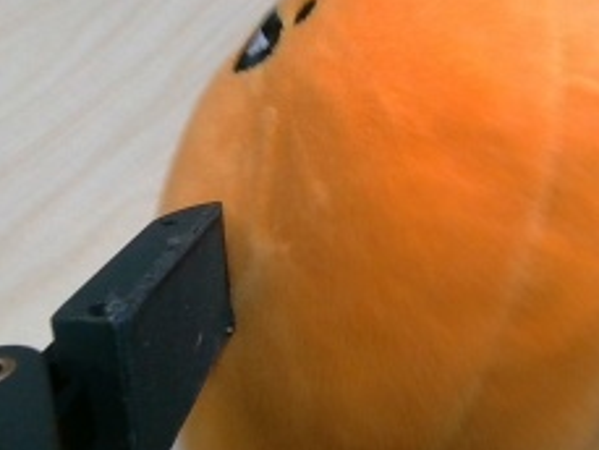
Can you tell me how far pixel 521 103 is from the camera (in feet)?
0.278

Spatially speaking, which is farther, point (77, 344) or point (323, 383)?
point (323, 383)

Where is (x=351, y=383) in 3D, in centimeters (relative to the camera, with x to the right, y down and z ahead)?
(0.8, 2.3, 8.3)

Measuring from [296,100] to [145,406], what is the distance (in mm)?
58

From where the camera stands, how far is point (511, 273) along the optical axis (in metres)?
0.086

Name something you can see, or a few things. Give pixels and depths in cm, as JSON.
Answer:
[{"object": "plush", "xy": [445, 147], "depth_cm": 8.7}]

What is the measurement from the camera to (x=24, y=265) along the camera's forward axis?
22.0cm

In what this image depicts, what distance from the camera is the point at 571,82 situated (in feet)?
0.280

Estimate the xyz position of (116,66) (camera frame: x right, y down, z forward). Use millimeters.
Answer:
(-90, -79, 295)

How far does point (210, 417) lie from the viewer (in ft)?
0.334

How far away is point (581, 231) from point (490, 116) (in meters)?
0.024

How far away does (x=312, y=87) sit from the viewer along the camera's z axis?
0.100 meters

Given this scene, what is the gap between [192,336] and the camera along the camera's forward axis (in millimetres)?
82

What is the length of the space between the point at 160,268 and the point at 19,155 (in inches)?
8.36

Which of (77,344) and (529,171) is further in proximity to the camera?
(529,171)

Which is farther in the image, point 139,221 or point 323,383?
point 139,221

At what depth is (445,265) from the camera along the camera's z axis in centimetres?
8.7
